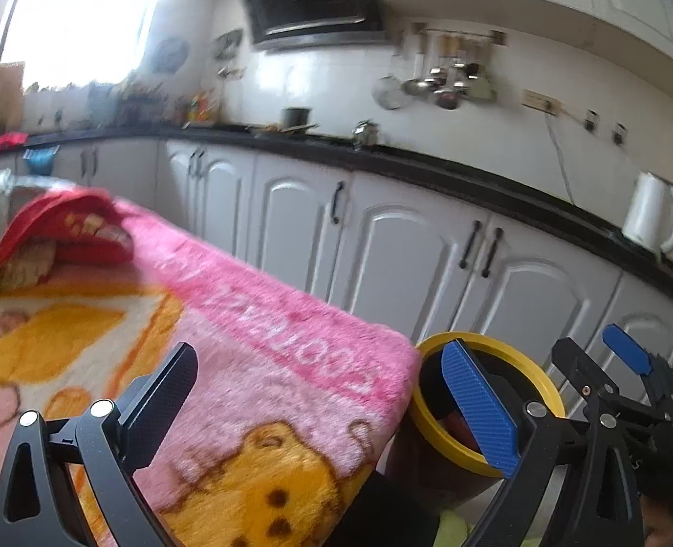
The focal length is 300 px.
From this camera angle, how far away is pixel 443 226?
0.73m

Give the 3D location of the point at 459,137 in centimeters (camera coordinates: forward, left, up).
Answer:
(112.2, -53.8, 57.7)

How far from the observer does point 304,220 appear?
0.97 m

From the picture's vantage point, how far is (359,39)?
1117mm

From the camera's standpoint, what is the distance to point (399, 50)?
1.10 metres

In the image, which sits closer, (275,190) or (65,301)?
(65,301)

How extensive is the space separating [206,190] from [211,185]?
0.136 feet

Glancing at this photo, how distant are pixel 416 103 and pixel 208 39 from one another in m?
1.79

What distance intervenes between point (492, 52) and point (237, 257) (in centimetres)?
143.7

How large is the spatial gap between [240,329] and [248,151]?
0.90 meters

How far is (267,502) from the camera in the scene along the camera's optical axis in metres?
0.16

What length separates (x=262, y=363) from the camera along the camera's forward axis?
0.936 feet

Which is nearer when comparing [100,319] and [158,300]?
[100,319]

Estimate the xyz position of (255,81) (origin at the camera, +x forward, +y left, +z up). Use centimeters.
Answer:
(159.4, 50.1, 123.0)

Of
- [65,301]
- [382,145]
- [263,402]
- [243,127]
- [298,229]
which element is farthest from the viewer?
[382,145]

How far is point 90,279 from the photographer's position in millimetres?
319

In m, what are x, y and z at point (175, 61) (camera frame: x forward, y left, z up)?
(1.559, 1.152, 1.550)

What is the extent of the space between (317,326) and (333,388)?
0.10 metres

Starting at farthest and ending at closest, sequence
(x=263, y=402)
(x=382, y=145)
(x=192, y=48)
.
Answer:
(x=192, y=48) > (x=382, y=145) > (x=263, y=402)

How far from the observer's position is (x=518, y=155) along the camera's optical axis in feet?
3.30

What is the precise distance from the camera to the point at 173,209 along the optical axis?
4.662 ft

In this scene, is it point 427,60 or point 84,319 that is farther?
point 427,60

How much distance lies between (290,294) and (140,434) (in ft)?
1.16
